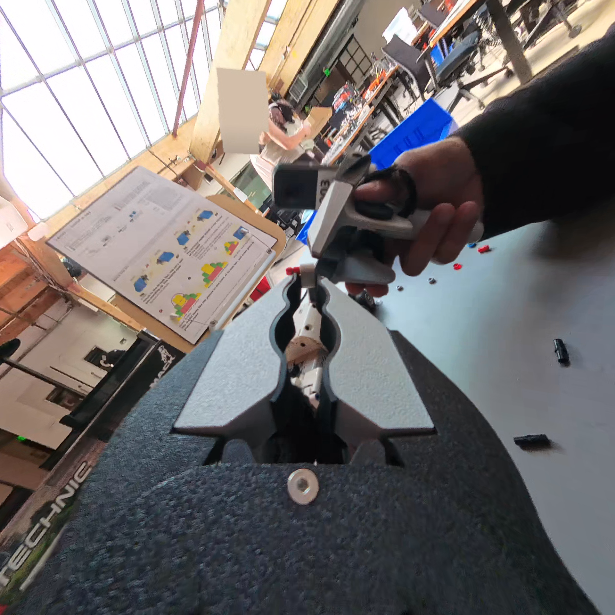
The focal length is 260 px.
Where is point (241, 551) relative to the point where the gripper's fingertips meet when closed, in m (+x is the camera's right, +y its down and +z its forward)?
(-0.011, 0.054, -0.111)

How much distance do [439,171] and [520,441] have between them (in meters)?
0.199

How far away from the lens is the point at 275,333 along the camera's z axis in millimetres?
97

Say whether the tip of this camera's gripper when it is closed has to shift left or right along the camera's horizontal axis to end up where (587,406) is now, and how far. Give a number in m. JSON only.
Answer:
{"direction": "right", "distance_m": 0.160}

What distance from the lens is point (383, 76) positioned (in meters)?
3.900

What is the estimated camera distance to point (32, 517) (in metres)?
0.295

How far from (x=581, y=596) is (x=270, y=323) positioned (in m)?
0.091

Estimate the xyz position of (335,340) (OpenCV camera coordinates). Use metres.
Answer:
(0.010, 0.012, 0.094)

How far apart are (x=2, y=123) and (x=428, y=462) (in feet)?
21.947

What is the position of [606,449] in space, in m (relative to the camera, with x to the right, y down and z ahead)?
(0.153, 0.073, 0.132)

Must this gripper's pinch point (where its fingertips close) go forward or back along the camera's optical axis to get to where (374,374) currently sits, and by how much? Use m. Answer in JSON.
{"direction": "back", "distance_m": 0.074}

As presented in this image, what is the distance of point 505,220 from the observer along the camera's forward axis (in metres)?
0.227

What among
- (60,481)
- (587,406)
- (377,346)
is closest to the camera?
(377,346)

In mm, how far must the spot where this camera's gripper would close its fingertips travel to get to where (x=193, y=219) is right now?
547

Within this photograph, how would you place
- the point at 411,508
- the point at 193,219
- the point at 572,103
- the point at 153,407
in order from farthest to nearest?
1. the point at 193,219
2. the point at 572,103
3. the point at 153,407
4. the point at 411,508

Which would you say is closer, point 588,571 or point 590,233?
point 588,571

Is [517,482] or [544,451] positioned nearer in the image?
[517,482]

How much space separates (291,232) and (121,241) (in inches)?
130.21

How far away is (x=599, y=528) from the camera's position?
119 millimetres

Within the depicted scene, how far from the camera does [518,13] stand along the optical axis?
2.429 meters

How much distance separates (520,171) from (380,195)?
12.7 centimetres

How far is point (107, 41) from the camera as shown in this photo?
4.556 m

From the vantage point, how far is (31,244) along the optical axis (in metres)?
3.597

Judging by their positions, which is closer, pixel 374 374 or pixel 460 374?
pixel 374 374

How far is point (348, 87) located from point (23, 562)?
5.482 meters

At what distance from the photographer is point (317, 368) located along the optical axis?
23.9 centimetres

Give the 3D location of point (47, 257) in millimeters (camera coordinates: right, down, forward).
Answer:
(-4154, -807, 4129)
